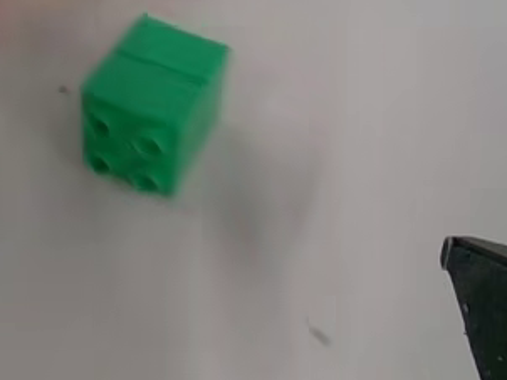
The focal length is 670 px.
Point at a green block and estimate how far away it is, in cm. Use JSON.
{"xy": [151, 98], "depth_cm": 18.5}
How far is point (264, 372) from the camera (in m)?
0.170
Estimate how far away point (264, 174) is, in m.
0.211
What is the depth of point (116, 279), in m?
0.181
